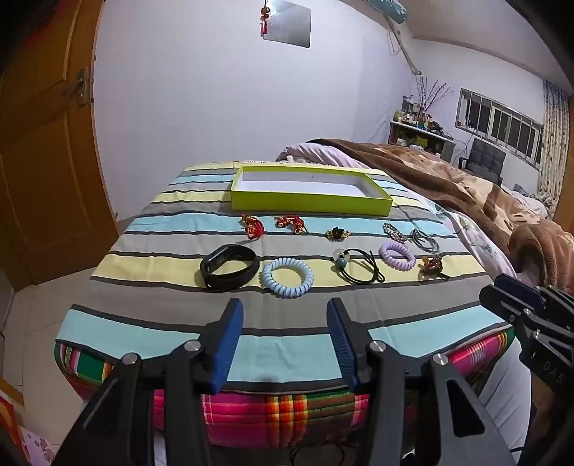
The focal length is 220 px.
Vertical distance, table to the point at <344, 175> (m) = 0.020
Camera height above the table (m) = 0.164
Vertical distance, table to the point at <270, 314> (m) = 0.000
